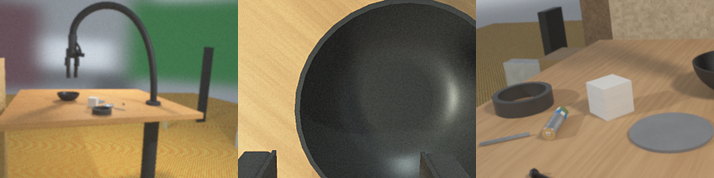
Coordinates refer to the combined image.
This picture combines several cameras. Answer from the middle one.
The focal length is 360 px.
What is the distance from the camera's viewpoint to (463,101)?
0.815 feet

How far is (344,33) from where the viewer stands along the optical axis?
0.722 feet

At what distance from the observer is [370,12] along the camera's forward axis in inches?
8.25

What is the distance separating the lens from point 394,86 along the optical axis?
25.3cm

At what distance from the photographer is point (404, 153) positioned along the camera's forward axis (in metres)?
0.26

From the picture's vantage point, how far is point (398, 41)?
0.24 metres

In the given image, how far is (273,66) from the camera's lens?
9.94 inches

